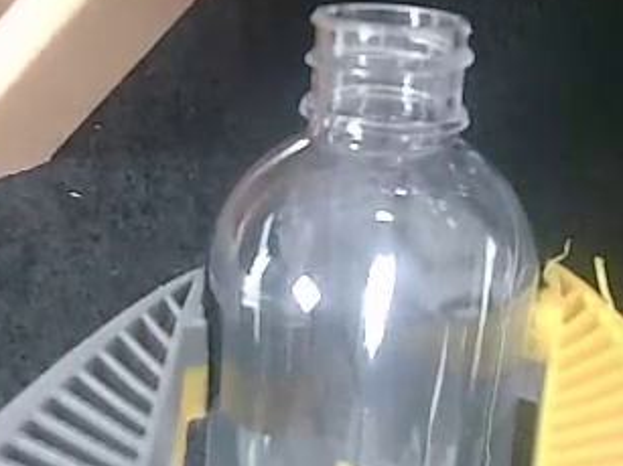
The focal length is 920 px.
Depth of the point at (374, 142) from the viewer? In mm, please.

The z-distance from the camera to the point at (374, 142) is 115 mm.

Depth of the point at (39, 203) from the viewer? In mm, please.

The z-distance from the camera to the point at (39, 203) is 182 mm.

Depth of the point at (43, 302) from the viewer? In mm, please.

The z-distance from the camera to the point at (43, 302) is 185 mm.

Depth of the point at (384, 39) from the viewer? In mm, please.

The z-distance from the camera to the point at (384, 39) is 112 mm.

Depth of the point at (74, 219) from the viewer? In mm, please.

The z-distance from the camera to the point at (74, 219) is 181 mm.

